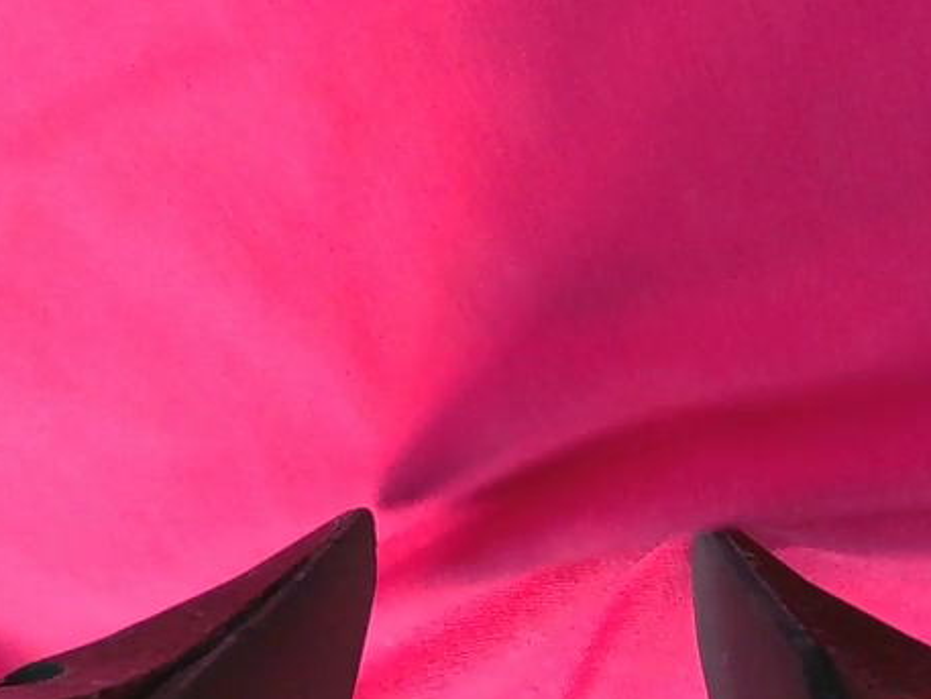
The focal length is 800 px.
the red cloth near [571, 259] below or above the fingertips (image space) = above
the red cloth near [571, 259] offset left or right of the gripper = right 0.7 cm
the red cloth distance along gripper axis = 1.4 cm
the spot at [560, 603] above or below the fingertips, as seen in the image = below
